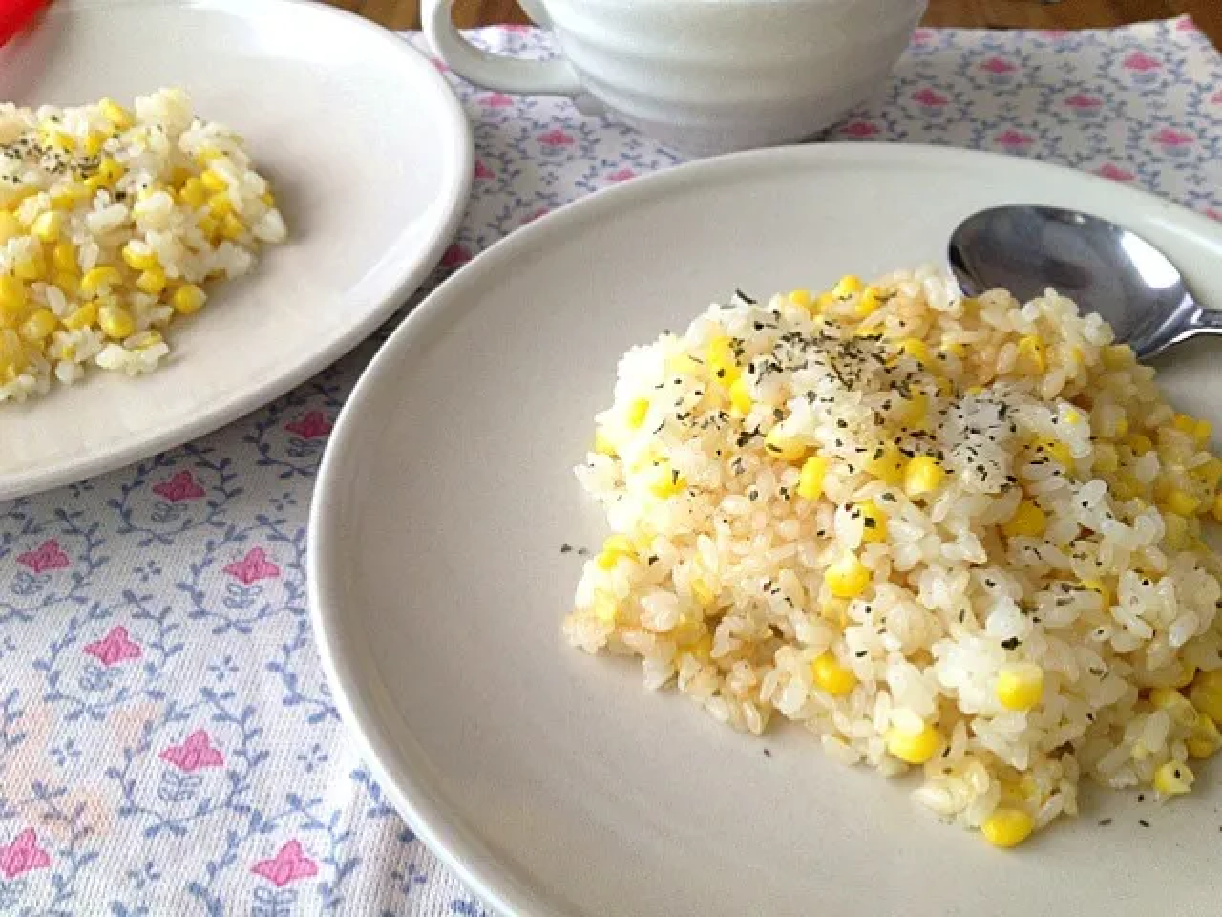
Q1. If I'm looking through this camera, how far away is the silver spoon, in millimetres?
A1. 440 mm

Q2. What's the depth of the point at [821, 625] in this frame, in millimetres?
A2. 359 mm

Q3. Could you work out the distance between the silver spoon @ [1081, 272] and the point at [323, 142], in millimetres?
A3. 209 mm

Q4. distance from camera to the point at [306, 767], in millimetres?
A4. 368 mm

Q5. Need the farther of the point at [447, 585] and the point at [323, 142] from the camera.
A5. the point at [323, 142]

